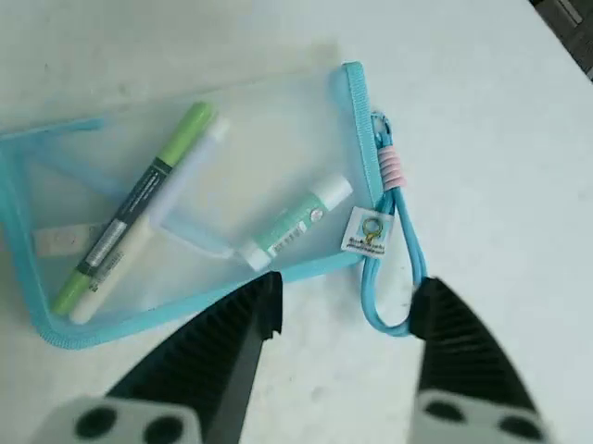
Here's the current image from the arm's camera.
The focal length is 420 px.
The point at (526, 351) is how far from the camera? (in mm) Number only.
322
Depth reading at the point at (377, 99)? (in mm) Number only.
288
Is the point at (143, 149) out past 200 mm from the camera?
yes
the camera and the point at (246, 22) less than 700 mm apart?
yes
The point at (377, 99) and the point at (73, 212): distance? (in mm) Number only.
208
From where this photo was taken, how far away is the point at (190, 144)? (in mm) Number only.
262
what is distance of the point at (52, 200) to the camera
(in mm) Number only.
249
